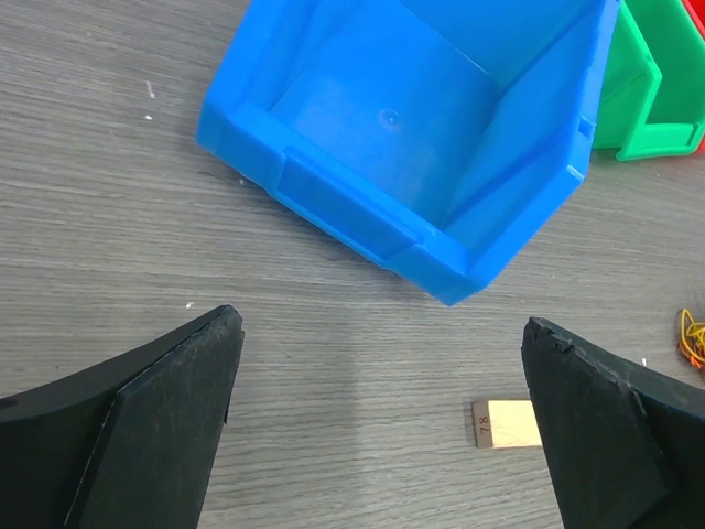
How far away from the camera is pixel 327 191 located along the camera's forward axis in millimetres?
219

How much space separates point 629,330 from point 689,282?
0.108 metres

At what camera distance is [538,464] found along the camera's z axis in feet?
0.877

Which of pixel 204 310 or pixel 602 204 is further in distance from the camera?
pixel 602 204

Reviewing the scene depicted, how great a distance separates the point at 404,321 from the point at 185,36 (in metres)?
0.204

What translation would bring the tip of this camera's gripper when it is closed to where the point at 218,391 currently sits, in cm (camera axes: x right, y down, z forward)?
(-4.5, 1.6, -1.8)

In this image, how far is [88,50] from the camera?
252 mm

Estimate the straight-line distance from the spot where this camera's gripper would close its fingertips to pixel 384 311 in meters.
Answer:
0.116

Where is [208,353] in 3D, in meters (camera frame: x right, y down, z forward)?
(-0.036, 0.023, 0.124)

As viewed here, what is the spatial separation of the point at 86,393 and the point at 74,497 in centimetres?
1.7

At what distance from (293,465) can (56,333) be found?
0.114 metres

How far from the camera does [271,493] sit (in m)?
0.210

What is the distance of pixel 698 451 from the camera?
2.37 inches

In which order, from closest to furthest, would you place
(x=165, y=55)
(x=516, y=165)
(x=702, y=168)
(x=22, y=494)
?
(x=22, y=494) < (x=516, y=165) < (x=165, y=55) < (x=702, y=168)

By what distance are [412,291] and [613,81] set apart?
0.848ft

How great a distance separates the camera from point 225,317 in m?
0.136

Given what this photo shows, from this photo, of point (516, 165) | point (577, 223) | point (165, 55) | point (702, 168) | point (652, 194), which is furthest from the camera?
point (702, 168)

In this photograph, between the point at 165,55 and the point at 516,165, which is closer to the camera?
the point at 516,165

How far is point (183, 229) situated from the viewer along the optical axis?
0.237 meters

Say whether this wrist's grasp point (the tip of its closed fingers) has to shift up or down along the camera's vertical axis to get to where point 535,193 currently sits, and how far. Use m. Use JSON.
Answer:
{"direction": "up", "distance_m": 0.050}

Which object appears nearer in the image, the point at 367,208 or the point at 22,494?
the point at 22,494

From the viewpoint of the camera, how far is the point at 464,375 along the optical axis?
0.885 ft

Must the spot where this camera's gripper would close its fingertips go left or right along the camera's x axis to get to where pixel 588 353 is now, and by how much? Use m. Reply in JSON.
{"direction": "right", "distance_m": 0.043}

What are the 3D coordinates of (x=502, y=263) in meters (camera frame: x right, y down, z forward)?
(0.071, 0.000, 0.219)

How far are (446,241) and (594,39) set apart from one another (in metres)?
0.145

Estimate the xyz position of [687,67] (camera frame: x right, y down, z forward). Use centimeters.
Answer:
(30.8, -18.1, 41.0)

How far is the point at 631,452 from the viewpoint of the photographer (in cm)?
7.8
